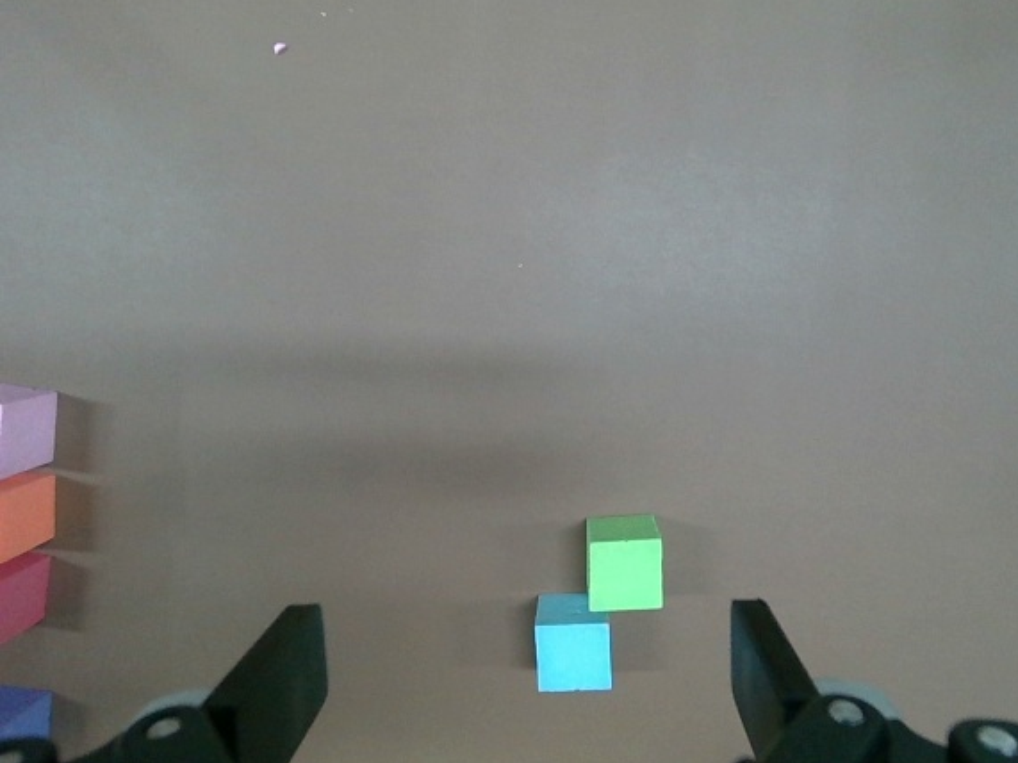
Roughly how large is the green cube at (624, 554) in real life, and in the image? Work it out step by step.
True size ~ 7.8 cm
Endpoints: (624, 516), (624, 610)
Apparent size = 610 - 516 = 94 px
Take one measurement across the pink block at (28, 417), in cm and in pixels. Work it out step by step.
True size ~ 6.9 cm
Endpoints: (28, 387), (28, 469)
Apparent size = 469 - 387 = 82 px
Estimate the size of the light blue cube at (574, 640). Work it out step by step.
True size ~ 7.7 cm
Endpoints: (574, 594), (574, 690)
Apparent size = 690 - 594 = 96 px
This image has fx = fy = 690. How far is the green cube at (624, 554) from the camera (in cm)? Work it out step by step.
Depth = focal length * true size / apparent size = 690 * 7.8 / 94 = 57.3 cm
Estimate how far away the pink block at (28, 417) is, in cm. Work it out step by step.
Depth = focal length * true size / apparent size = 690 * 6.9 / 82 = 58.1 cm
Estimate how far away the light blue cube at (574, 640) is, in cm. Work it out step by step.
Depth = focal length * true size / apparent size = 690 * 7.7 / 96 = 55.3 cm
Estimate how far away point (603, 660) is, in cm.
56.7
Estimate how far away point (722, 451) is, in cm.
60.5
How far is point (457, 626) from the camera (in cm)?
62.1
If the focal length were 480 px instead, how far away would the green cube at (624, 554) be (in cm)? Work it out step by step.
Depth = focal length * true size / apparent size = 480 * 7.8 / 94 = 39.8 cm
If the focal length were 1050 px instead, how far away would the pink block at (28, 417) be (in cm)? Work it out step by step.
Depth = focal length * true size / apparent size = 1050 * 6.9 / 82 = 88.4 cm
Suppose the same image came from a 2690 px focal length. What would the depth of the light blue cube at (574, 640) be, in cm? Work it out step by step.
Depth = focal length * true size / apparent size = 2690 * 7.7 / 96 = 215.8 cm
